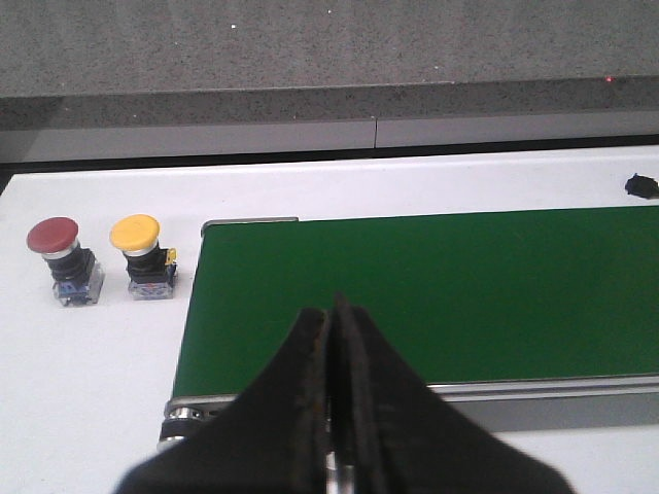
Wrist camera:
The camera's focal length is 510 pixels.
Q: Which side should I shove the red button near column 51, row 236 from, left or right, so it slides out of the frame across the closer side edge?
A: right
Q: Hit the red button near column 51, row 236 from its right side, as seen in the image: would it move toward the picture's middle?
A: no
